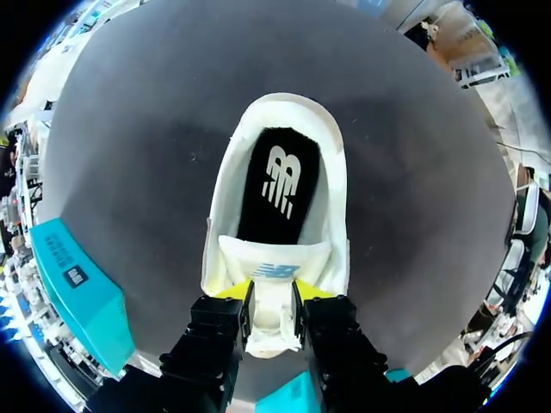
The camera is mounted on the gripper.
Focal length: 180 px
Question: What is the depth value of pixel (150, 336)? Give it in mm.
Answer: Approx. 276 millimetres

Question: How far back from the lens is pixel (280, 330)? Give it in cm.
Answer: Approx. 13.0 centimetres

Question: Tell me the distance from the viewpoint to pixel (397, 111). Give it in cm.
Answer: Approx. 16.7 centimetres

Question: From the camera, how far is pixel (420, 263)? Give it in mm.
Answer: Approx. 205 millimetres

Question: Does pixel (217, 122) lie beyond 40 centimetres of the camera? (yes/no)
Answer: No

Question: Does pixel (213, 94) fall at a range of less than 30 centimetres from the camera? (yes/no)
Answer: Yes

